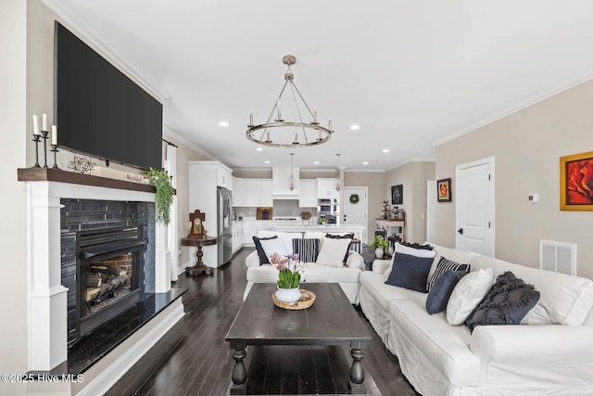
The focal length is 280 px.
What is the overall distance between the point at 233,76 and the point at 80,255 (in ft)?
6.88

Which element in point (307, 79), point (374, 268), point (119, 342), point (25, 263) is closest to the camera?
point (25, 263)

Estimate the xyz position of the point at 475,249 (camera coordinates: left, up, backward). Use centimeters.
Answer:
(-288, -82, -449)

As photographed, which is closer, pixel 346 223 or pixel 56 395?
pixel 56 395

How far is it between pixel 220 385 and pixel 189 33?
2.78 m

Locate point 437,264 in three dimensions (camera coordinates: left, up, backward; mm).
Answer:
(-1547, -730, -3059)

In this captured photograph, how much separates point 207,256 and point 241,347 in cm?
427

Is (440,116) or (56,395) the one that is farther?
(440,116)

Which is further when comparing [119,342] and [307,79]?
[307,79]

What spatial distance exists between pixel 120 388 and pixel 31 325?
85 cm

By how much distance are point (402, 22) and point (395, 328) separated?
2560 millimetres

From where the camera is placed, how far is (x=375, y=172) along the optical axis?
997 cm

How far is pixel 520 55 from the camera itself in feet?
8.07

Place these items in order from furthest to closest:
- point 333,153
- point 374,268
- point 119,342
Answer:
point 333,153 → point 374,268 → point 119,342

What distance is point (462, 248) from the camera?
4.79 meters

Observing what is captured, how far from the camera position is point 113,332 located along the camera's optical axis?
7.80 ft

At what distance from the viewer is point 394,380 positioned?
229 centimetres

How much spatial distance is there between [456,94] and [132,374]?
4.36 metres

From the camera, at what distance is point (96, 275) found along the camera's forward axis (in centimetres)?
254

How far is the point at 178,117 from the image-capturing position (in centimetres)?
423

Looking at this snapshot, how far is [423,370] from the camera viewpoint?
6.80 ft

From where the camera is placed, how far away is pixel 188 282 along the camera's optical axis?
5.11 metres

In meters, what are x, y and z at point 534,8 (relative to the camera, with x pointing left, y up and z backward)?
(-1.60, 1.27, -1.88)
